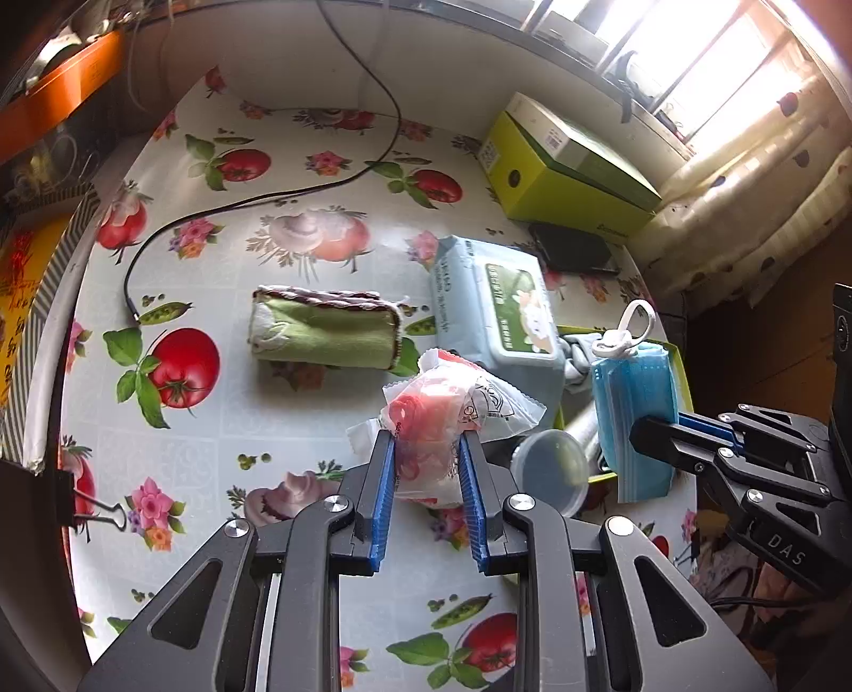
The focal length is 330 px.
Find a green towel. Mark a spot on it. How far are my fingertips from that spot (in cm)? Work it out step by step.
Where the fingertips would meet: pixel (423, 442), depth ≈ 13.1 cm
Green towel: pixel (300, 325), depth ≈ 22.4 cm
Ahead = object depth - fingertip depth = 22.4 - 13.1 = 9.3 cm
Right of the fingertips ≈ -8.9 cm
Down from the fingertips ≈ -5.8 cm
Total distance = √(ahead² + right² + down²) = √(9.3² + (-8.9)² + (-5.8)²) = 14.1 cm
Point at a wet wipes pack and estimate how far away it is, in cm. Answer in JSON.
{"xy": [489, 294], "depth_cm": 24.7}
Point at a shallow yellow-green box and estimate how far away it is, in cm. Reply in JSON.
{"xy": [531, 190], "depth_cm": 35.4}
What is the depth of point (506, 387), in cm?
12.5
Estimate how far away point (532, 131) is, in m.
0.325
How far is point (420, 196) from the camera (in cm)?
36.1
